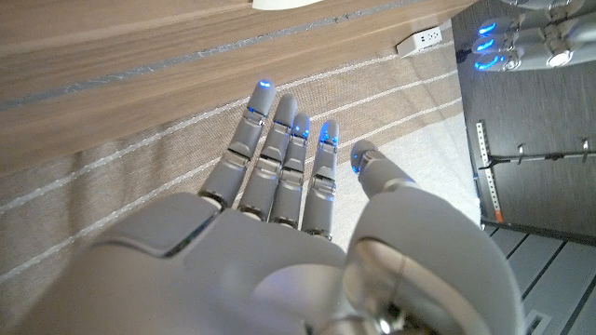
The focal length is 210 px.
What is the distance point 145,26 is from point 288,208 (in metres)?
0.23

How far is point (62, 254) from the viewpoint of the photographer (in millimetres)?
445

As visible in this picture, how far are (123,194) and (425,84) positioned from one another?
3.396 feet

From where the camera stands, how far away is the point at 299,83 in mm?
629

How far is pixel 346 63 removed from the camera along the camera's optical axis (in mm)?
686

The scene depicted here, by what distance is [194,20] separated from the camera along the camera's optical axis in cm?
21.8

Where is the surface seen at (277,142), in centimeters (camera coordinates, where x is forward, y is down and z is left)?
(11.9, -1.7, 1.3)

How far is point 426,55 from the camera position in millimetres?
821

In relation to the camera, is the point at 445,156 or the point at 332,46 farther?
the point at 445,156

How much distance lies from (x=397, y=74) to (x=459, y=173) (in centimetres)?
50.9

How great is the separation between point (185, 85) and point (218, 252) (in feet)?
1.23

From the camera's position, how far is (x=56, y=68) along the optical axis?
20.2 centimetres

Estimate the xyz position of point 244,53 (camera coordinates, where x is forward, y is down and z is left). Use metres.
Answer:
(0.333, -0.180, 0.091)

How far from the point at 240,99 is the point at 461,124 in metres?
0.94

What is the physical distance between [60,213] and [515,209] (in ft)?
7.12

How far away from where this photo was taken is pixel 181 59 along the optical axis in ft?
0.90

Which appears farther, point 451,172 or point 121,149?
point 451,172

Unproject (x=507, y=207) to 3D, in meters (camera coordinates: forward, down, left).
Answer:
(1.420, 0.202, -1.408)

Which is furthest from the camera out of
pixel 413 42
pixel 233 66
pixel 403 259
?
pixel 413 42

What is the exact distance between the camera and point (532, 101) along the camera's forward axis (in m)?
1.06

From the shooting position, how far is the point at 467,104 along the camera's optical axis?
4.118 feet

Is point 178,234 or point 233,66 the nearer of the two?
point 178,234

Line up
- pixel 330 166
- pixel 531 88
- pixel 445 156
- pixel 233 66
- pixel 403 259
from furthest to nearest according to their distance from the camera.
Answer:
pixel 531 88 → pixel 445 156 → pixel 233 66 → pixel 330 166 → pixel 403 259
